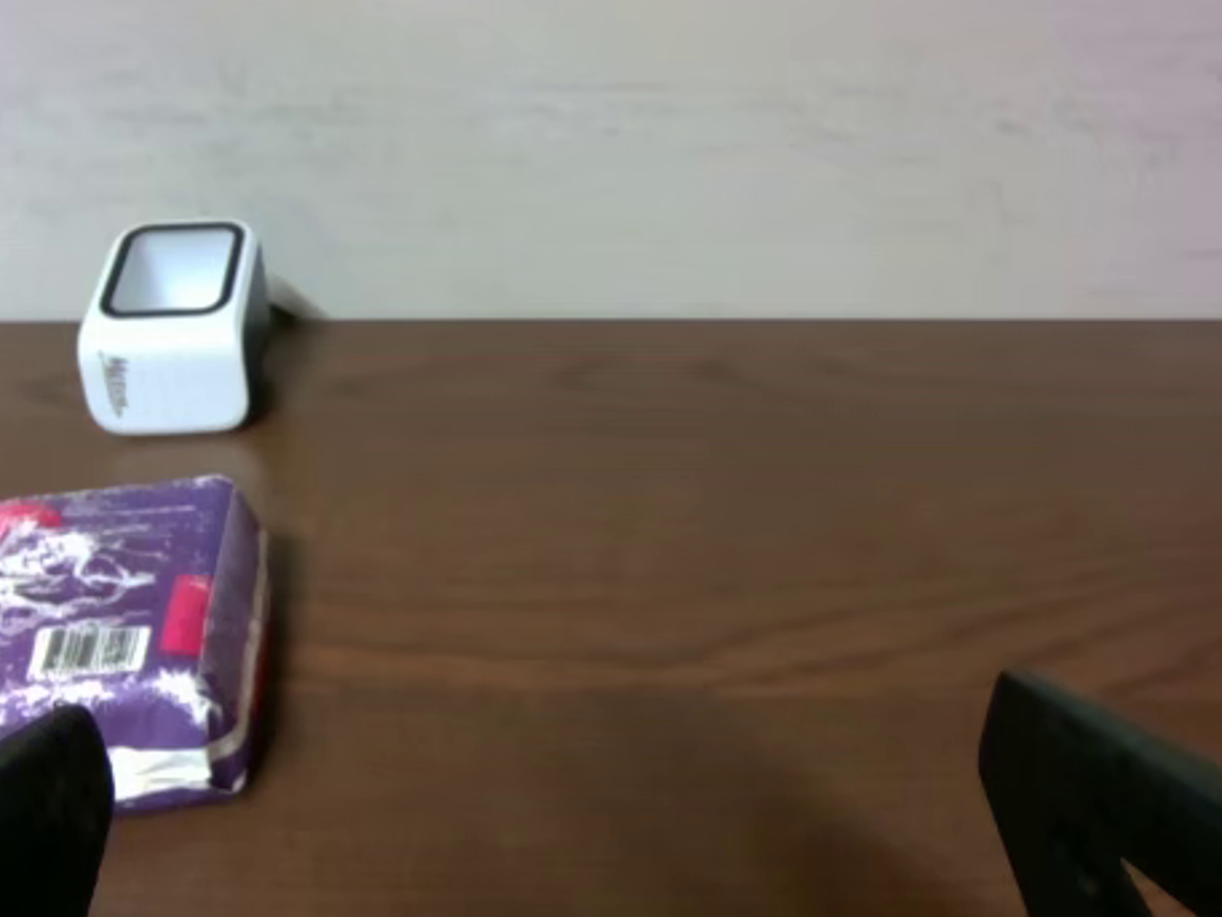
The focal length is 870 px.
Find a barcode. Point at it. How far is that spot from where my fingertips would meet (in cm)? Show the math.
Where the fingertips would meet: pixel (522, 772), depth ≈ 9.5 cm
Barcode: pixel (89, 648), depth ≈ 25.7 cm
Forward = object depth - fingertip depth = 25.7 - 9.5 = 16.2 cm
Right of the fingertips ≈ -12.9 cm
Down from the fingertips ≈ 2.3 cm
Distance = √(forward² + right² + down²) = √(16.2² + (-12.9)² + 2.3²) = 20.8 cm
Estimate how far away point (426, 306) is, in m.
0.61
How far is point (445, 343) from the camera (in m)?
0.58
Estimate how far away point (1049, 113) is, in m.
0.53
